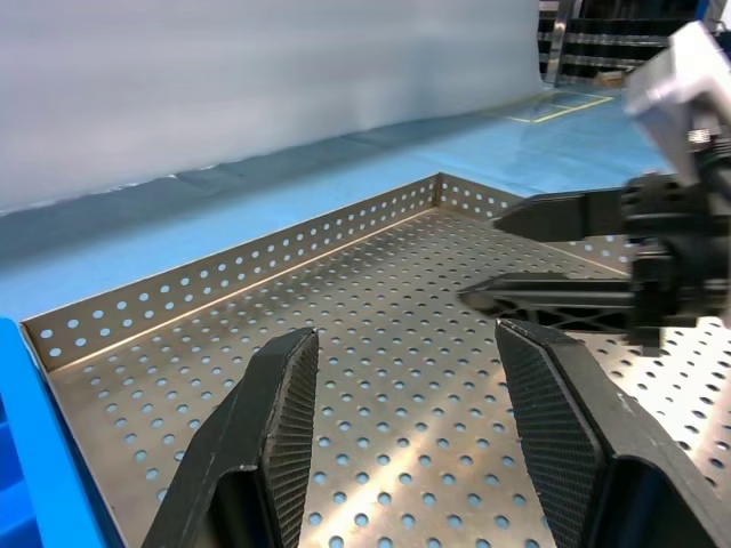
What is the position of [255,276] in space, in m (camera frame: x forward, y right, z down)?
(0.367, -0.090, -0.002)

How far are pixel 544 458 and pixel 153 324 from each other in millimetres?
302

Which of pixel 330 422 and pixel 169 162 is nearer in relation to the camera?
pixel 330 422

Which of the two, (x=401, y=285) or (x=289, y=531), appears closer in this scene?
(x=289, y=531)

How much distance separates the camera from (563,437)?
72mm

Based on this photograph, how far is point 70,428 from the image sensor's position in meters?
0.23

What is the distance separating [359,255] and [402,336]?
121mm

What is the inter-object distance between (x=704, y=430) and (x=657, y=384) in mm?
38

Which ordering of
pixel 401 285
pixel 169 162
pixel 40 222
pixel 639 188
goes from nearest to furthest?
pixel 639 188 → pixel 401 285 → pixel 40 222 → pixel 169 162

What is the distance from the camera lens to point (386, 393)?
0.27 m

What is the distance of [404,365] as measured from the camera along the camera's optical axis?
0.933 feet

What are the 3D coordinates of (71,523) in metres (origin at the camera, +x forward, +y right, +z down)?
(0.147, -0.098, 0.081)

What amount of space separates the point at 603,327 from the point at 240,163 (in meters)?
0.56

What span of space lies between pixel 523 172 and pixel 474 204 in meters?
0.17

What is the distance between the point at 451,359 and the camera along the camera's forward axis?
0.29 m

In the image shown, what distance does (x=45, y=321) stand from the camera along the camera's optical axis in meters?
0.28

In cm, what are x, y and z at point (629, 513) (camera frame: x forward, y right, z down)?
(6.2, 3.7, 3.3)

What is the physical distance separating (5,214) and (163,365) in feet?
1.26

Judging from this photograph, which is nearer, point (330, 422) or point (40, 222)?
point (330, 422)

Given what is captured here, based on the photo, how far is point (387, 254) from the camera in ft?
1.34

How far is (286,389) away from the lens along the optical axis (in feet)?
0.25

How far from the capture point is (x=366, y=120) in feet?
2.90

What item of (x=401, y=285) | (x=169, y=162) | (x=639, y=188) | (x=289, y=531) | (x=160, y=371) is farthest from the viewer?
(x=169, y=162)
